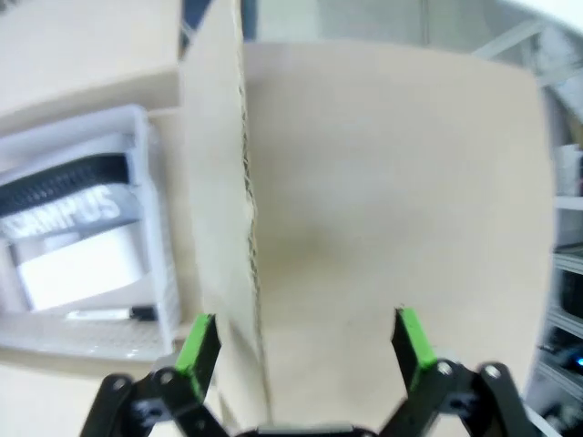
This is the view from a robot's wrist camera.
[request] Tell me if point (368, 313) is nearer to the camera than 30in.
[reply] yes
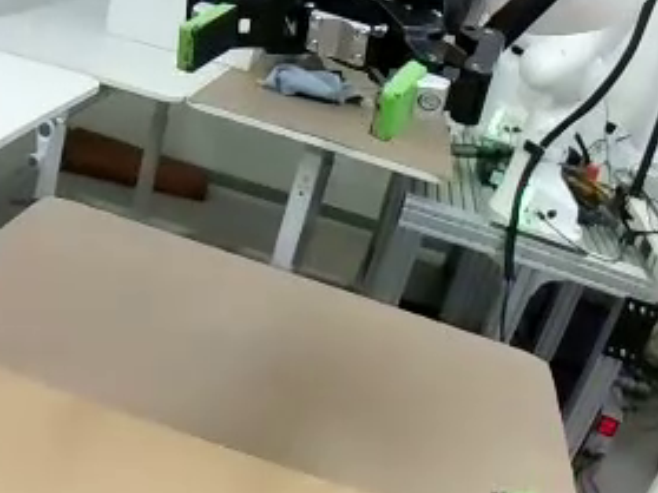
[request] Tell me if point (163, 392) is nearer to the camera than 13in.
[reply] no
